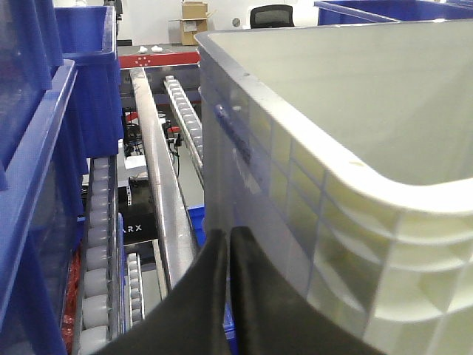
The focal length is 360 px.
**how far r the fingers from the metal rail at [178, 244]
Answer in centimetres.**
Estimated at 25.8cm.

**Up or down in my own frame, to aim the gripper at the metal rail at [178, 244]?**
Move the gripper down.

